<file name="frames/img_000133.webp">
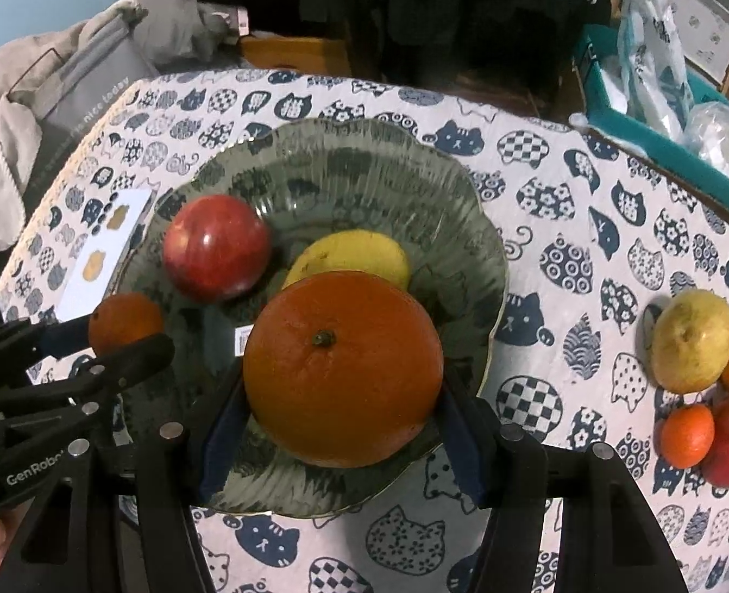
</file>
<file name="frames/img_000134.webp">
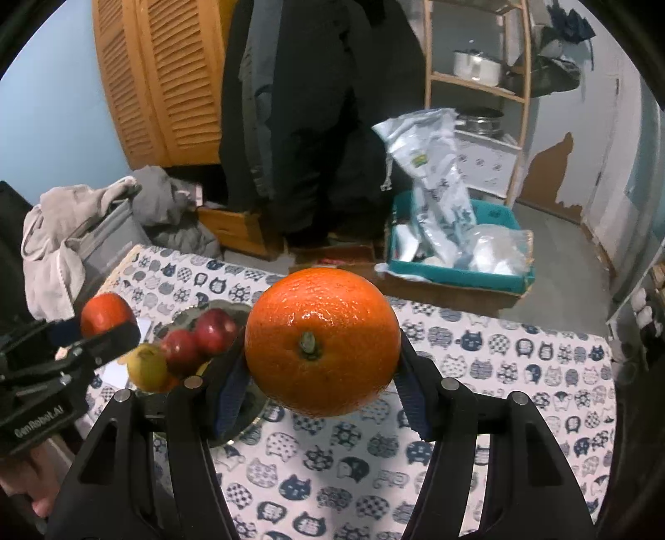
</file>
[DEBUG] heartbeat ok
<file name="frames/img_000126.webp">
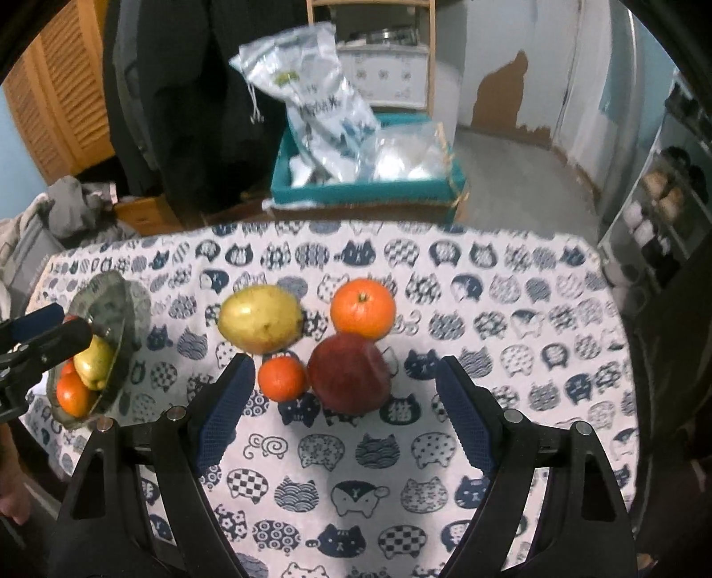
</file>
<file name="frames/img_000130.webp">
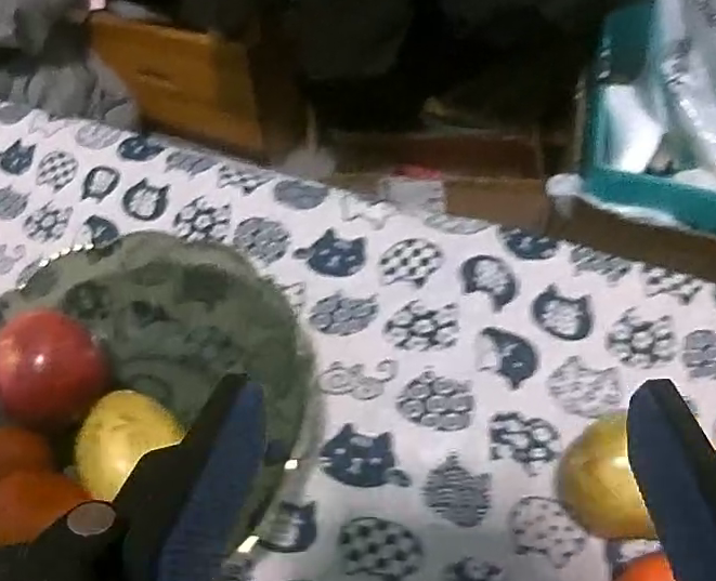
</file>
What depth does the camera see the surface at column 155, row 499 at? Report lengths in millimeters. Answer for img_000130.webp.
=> Its depth is about 85 mm.
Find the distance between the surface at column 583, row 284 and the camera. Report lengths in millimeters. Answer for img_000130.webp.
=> 392 mm.
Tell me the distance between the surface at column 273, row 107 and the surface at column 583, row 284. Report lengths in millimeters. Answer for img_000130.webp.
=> Close to 663 mm.
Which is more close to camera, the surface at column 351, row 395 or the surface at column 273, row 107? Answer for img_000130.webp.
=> The surface at column 351, row 395 is the nearer one.
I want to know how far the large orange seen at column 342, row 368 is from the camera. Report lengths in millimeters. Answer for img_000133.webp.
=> Roughly 86 mm from the viewpoint.
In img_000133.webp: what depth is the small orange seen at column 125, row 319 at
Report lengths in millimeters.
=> Approximately 132 mm.
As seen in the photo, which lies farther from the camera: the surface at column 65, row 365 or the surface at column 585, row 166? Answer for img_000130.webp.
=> The surface at column 585, row 166 is more distant.
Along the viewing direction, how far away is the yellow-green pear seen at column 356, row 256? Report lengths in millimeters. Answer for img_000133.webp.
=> Roughly 155 mm.
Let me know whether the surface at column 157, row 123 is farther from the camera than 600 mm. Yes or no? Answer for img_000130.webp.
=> yes
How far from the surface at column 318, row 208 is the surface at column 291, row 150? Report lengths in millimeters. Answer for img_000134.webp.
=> That's roughly 184 mm.
